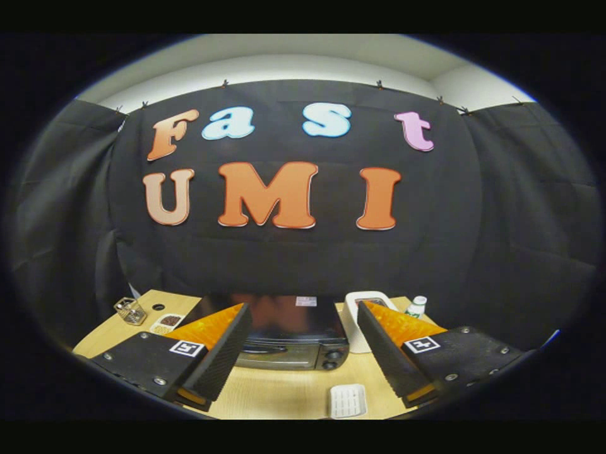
Operator: Camera-to-white rounded appliance near x=355, y=333 range, in centimetres?
Robot: 45.8 cm from the camera.
Operator: Where along the depth axis is pixel x=298, y=126, counting from the camera, in centimetres?
Robot: I'd say 76.3 cm.
Operator: Estimate, in the real 3D scene, the distance from the white rounded appliance near x=355, y=333 to pixel x=319, y=284. Answer in centimetres.
Robot: Approximately 38.7 cm.
Operator: Less than 50 cm between the lens and the toaster oven near x=286, y=337? Return a boolean.
Robot: true
